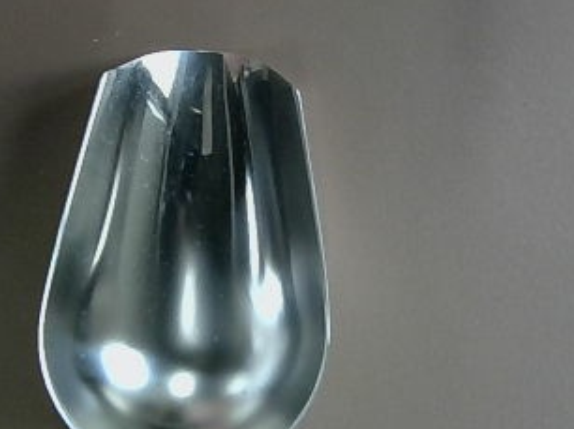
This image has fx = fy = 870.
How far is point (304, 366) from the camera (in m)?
0.295
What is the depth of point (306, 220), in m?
0.297
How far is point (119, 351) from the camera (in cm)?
30.5
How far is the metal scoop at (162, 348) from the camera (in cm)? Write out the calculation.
Actual span ≈ 9.5 cm
Edge pixels: (41, 320), (315, 384)
Span in pixels = √((315 - 41)² + (384 - 320)²) = 281 px
Distance from the camera = focal length · actual span / span in pixels = 870 · 9.5 / 281 = 29.4 cm
